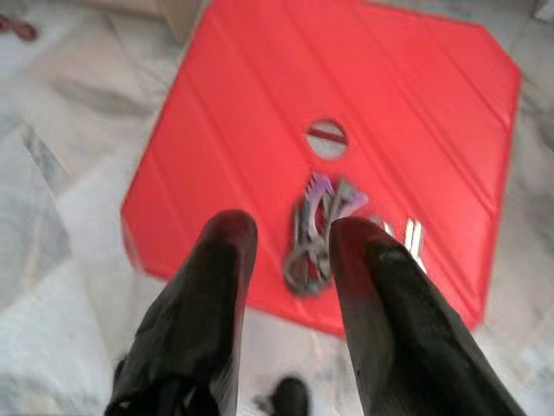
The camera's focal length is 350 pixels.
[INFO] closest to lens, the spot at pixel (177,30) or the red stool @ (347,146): The red stool @ (347,146).
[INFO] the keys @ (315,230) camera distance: 23.5 cm.
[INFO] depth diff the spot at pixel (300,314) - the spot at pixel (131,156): -52.6 cm.
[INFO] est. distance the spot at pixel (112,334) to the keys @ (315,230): 58.4 cm.
